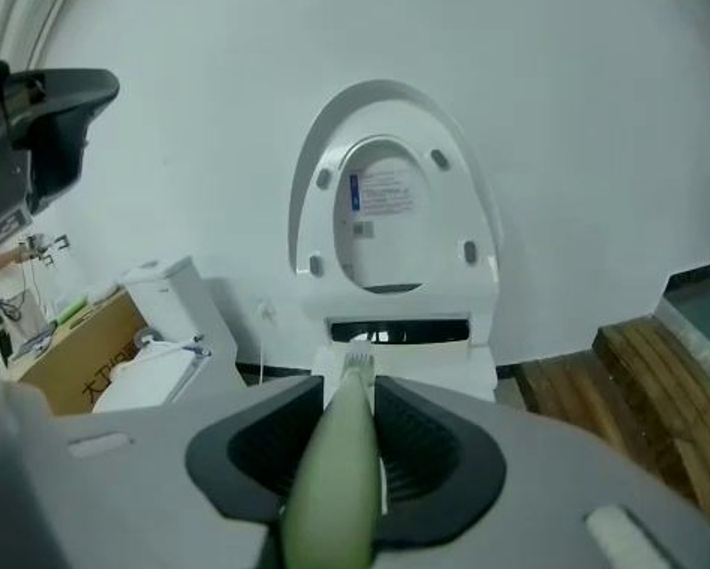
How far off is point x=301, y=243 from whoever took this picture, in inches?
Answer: 17.6 in
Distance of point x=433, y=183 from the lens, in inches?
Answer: 14.6 in
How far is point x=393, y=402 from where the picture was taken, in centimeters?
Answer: 9.2 cm
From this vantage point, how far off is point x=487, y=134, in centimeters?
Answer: 40.4 cm
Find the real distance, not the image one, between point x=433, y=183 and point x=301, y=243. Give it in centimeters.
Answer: 28.1 cm
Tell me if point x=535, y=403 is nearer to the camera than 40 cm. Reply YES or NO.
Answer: NO
